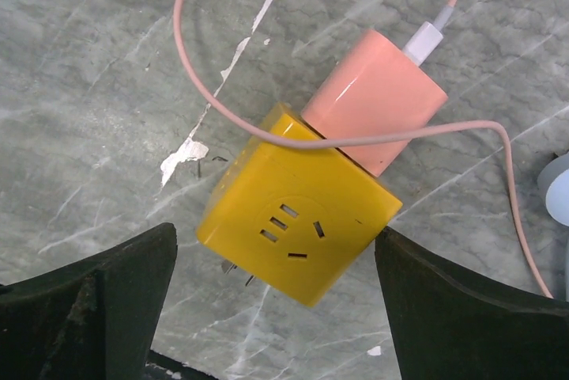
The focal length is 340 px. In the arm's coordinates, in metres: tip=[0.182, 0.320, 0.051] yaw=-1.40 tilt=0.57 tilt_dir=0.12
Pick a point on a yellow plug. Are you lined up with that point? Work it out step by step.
Yellow plug: pixel (300, 209)
Where the gripper would land: (273, 231)
Gap right in the image ≈ 0.010 m
Gap up in the image ≈ 0.018 m
Image right, in the arm's axes = (cos(yaw), sin(yaw)) = (cos(-1.40), sin(-1.40)) = (0.170, -0.985)
Image up, in the arm's axes = (-sin(yaw), cos(yaw)) = (0.985, 0.170)
Move = gap right × image right + gap up × image up = 0.010 × (0.170, -0.985) + 0.018 × (0.985, 0.170) = (0.019, -0.007) m
New position = tip + move = (0.182, 0.320) + (0.019, -0.007) = (0.201, 0.313) m
Length of the move = √(0.019² + (-0.007)²) = 0.02025 m
Lined up (within 0.02 m)? 0.02025 ≥ 0.02, so no
